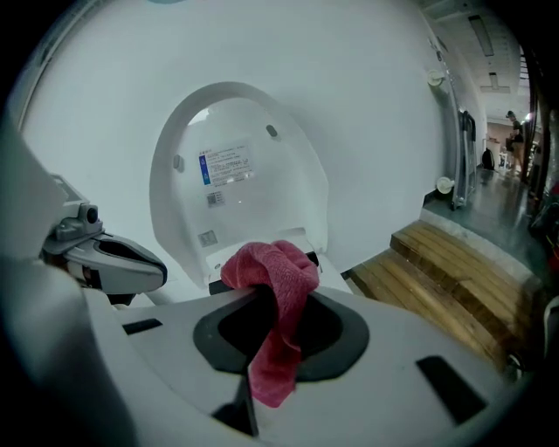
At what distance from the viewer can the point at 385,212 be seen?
62.5 cm

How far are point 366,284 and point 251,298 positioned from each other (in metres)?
0.787

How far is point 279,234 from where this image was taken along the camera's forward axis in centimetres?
37.7

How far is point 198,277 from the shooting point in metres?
0.336

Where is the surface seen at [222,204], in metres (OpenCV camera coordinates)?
(-0.159, -0.040, 0.336)

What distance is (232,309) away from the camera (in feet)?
0.205

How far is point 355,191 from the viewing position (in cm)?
52.9

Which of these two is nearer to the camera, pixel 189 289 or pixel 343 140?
pixel 343 140

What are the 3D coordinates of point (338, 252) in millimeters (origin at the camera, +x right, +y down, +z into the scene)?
(302, 175, 651)

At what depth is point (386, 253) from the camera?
2.392ft

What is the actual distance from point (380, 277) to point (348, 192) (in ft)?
1.743

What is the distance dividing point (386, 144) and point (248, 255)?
0.740m

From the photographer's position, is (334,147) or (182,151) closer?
(182,151)

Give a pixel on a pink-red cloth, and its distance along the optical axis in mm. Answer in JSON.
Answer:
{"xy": [292, 299], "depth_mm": 83}

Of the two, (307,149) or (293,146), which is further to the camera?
(293,146)

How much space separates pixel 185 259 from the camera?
1.032 ft

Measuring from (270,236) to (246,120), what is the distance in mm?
331

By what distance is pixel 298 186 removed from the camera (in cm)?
35.5
